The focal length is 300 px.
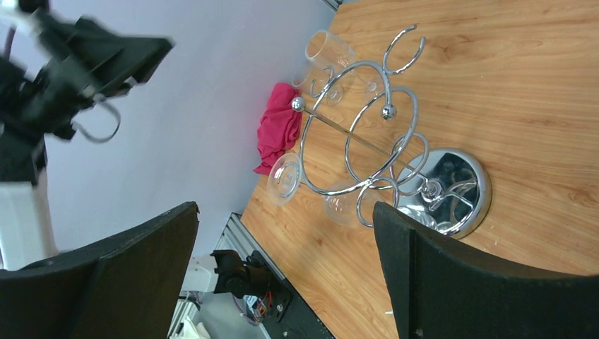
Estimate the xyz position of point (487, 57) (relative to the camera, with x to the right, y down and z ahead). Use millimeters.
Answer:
(305, -177, 482)

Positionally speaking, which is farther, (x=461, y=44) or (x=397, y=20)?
(x=397, y=20)

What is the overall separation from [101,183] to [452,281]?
2.866 ft

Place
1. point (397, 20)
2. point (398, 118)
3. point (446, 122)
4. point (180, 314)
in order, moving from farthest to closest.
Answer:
point (180, 314) → point (397, 20) → point (398, 118) → point (446, 122)

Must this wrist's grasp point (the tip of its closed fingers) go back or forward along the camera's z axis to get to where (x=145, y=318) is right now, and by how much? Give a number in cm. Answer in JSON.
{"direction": "back", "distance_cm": 5.1}

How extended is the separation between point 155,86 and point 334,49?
18.61 inches

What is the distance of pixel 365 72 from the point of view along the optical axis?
2.289ft

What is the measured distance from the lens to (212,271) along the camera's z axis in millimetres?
610

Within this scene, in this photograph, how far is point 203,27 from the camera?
0.77 metres

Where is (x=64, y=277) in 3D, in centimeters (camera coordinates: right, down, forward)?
(-4.9, 2.3, 6.4)

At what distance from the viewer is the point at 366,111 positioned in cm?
65.4

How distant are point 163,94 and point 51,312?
2.625 feet

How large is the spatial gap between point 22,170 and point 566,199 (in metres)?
0.67

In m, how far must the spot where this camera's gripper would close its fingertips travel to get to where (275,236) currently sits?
0.63

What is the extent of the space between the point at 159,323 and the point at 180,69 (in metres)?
0.78

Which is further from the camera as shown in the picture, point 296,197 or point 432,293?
point 296,197

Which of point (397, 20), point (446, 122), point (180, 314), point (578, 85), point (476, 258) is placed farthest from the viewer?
point (180, 314)

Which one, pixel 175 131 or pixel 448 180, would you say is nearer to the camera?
pixel 448 180

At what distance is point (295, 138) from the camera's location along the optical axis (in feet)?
2.71

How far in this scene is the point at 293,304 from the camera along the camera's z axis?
0.63 meters

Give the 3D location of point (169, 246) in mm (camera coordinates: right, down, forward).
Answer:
(-48, 30, 116)

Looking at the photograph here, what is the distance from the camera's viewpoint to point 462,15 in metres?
0.54

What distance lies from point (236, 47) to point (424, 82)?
51.2 cm

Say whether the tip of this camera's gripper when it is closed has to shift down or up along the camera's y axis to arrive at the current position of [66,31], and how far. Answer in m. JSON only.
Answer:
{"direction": "up", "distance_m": 0.168}

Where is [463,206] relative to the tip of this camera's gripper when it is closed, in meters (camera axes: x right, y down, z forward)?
(0.237, 0.034, 0.268)

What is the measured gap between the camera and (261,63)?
2.873ft

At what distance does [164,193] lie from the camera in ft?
2.79
